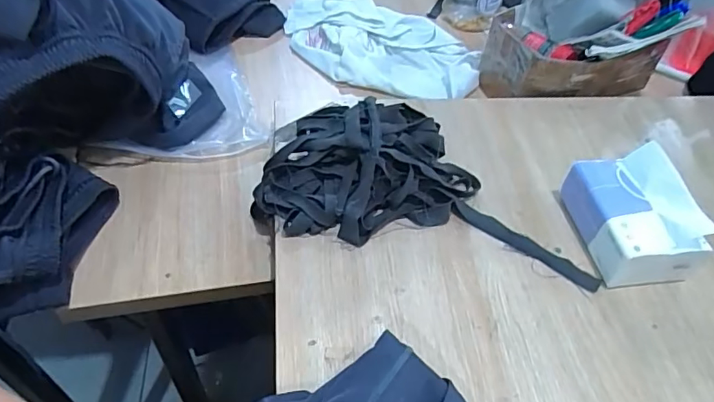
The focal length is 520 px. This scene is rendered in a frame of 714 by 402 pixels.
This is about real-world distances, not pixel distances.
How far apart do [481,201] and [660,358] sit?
8.46 inches

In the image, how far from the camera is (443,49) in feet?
2.58

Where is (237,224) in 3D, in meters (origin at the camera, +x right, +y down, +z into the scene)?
(-0.131, 0.026, 0.562)

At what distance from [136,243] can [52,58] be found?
195mm

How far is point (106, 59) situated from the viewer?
19.40 inches

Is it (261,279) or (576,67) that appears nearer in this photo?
(261,279)

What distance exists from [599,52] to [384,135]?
0.32 meters

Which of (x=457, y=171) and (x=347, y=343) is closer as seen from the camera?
(x=347, y=343)

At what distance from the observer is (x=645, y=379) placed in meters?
0.44

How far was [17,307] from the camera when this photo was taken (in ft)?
1.51

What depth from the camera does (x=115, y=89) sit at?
59.5 centimetres

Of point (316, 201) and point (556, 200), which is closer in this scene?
point (316, 201)

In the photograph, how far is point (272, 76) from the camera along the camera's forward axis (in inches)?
30.00

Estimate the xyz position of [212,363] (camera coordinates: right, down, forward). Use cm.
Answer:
(-29.7, 33.4, 105.2)

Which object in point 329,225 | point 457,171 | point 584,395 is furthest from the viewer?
point 457,171

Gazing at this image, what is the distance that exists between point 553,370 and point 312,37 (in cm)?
56.9

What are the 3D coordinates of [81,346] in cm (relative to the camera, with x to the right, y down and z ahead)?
(-63.5, 33.5, 117.4)

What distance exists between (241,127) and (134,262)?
210mm

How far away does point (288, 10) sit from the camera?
2.663 feet

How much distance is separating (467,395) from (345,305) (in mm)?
127

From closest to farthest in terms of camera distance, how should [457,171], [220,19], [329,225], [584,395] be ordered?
1. [584,395]
2. [329,225]
3. [457,171]
4. [220,19]

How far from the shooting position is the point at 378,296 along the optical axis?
47.2 cm

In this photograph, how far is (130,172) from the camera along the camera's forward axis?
60.4 centimetres
